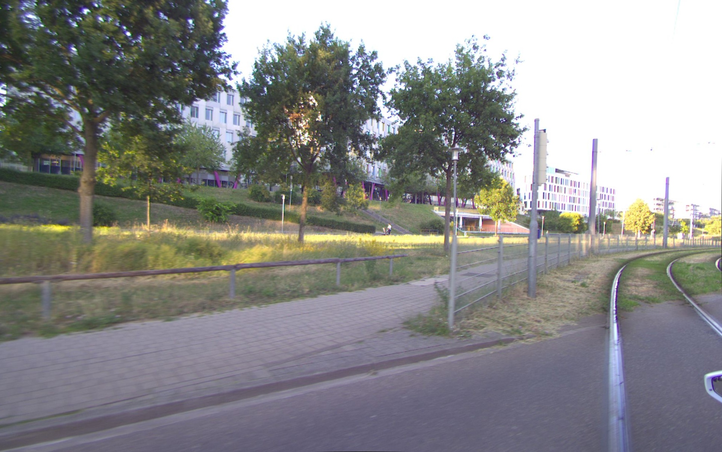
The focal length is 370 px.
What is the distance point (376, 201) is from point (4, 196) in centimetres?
5253

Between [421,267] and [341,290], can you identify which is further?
[421,267]

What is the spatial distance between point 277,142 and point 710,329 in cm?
1601

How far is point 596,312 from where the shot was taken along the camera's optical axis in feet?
21.9

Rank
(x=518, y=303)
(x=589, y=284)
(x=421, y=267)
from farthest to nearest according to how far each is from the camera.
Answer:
(x=421, y=267)
(x=589, y=284)
(x=518, y=303)

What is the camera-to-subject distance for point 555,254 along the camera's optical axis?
1349 centimetres

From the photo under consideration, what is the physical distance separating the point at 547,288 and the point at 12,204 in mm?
47941

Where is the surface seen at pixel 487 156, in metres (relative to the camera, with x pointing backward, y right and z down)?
(-18.07, 6.05, -3.37)

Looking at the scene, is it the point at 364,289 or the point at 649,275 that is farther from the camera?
the point at 649,275

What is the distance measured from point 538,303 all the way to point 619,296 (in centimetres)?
227

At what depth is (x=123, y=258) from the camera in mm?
8320

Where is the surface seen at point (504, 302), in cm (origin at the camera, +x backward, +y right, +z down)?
(-689, 263, 131)

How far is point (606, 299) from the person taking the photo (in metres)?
7.96

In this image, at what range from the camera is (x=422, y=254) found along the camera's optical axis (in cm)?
1685

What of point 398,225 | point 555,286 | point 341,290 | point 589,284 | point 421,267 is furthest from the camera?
point 398,225

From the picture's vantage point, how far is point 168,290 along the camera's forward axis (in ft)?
22.2

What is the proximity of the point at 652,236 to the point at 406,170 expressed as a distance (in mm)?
26792

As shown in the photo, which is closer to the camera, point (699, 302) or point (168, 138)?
point (699, 302)

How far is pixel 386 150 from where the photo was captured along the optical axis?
19508 mm

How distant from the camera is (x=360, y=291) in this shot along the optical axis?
25.2 feet

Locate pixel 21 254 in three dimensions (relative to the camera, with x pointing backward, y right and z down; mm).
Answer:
(-7522, -6945, 509)

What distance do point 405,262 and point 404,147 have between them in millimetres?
6438

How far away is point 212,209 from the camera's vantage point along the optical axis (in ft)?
149
